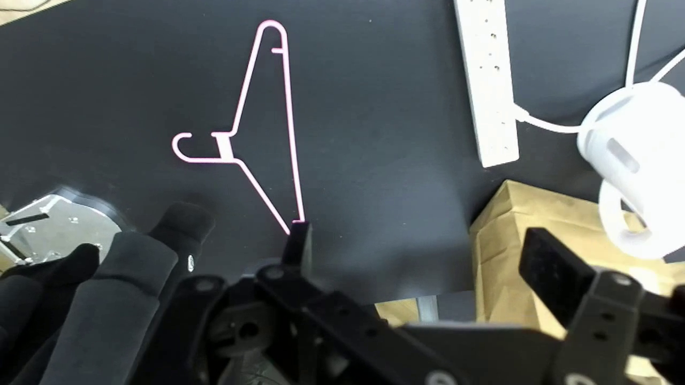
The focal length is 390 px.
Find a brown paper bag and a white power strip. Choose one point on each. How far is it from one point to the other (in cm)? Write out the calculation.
Brown paper bag: at (524, 206), depth ~ 59.6 cm
White power strip: at (484, 67), depth ~ 51.1 cm
Difference across the image ~ 20.5 cm
Depth difference = 59.6 - 51.1 = 8.5 cm
Straight-line distance = sqrt(difference across the image**2 + depth difference**2) = sqrt(20.5**2 + 8.5**2) = 22.2 cm
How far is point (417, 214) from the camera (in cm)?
70.1
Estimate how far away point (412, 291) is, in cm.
83.6
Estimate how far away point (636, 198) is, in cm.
47.1
